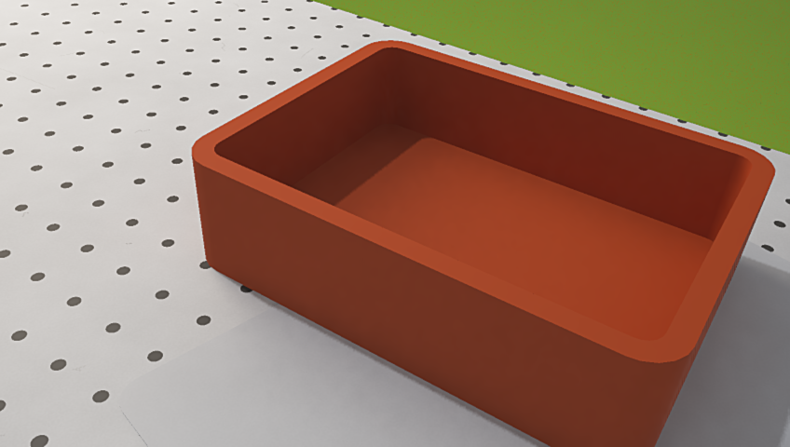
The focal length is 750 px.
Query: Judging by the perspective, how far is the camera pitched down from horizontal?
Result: approx. 37 degrees
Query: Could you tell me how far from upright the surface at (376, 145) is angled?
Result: approx. 90 degrees
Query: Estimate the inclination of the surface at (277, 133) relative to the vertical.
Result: approx. 0 degrees
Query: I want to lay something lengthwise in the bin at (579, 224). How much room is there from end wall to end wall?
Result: approx. 0.18 m
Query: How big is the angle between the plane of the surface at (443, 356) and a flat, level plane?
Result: approx. 90 degrees
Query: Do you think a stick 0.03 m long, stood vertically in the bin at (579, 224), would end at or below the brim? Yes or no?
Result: yes
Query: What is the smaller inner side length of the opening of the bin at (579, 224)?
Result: approx. 0.13 m
